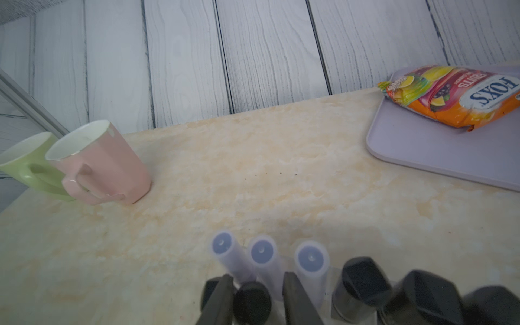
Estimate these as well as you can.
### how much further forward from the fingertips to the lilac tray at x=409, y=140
0.179 m

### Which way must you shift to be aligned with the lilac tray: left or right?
right

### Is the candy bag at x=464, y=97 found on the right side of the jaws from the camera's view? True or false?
true

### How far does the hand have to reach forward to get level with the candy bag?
0.191 m

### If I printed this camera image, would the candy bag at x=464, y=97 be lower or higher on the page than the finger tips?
higher

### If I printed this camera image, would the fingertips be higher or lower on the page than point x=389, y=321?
higher

